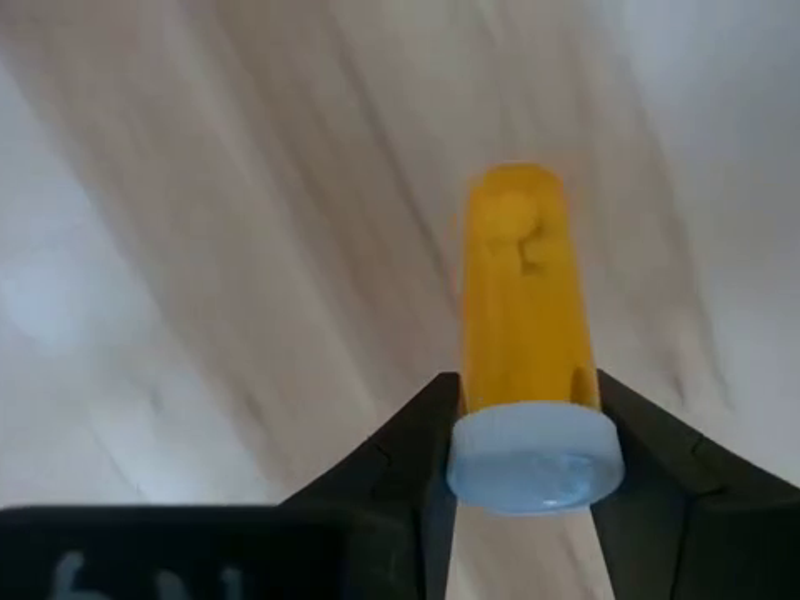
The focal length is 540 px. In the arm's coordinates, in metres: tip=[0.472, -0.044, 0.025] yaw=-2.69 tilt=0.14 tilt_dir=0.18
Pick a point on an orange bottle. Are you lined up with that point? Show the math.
Orange bottle: at (527, 285)
Where the gripper would land: (512, 393)
Error right in the image ~ 0.003 m
Error up in the image ~ 0.026 m
Image right, in the arm's axes = (cos(yaw), sin(yaw)) = (cos(-2.69), sin(-2.69)) = (-0.900, -0.436)
Image up, in the arm's axes = (-sin(yaw), cos(yaw)) = (0.436, -0.900)
Move = error right * image right + error up * image up = 0.003 * (-0.900, -0.436) + 0.026 * (0.436, -0.900) = (0.009, -0.025) m
Goal = tip + move = (0.472, -0.044) + (0.009, -0.025) = (0.481, -0.069) m
Distance to move = sqrt(0.009**2 + (-0.025)**2) = 0.027 m
Lined up (within 0.02 m)? 0.027 >= 0.02, so no
